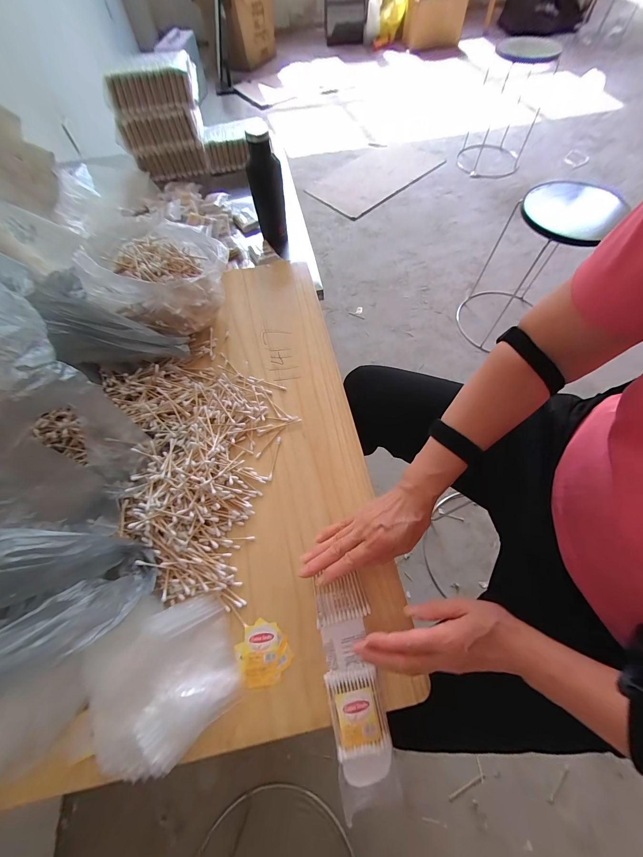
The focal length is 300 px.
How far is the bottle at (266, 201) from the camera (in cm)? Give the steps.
Opposite edges: (261, 132), (279, 257)
Physical size ≈ 29.3 cm
Size in the image = √((279 − 261)² + (257 − 132)²) = 126 px
Distance from the camera = focal length × physical size ÷ size in the image = 300 × 29.3 ÷ 126 = 69.8 cm
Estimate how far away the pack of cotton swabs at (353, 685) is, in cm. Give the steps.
Opposite edges: (335, 582), (372, 807)
Physical size ≈ 25.6 cm
Size in the image = √((372 − 335)² + (807 − 582)²) = 228 px
Distance from the camera = focal length × physical size ÷ size in the image = 300 × 25.6 ÷ 228 = 33.7 cm
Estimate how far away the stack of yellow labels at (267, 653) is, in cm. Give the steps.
Opposite edges: (262, 619), (262, 687)
Physical size ≈ 8.3 cm
Size in the image = 687 − 619 = 68 px
Distance from the camera = focal length × physical size ÷ size in the image = 300 × 8.3 ÷ 68 = 36.6 cm
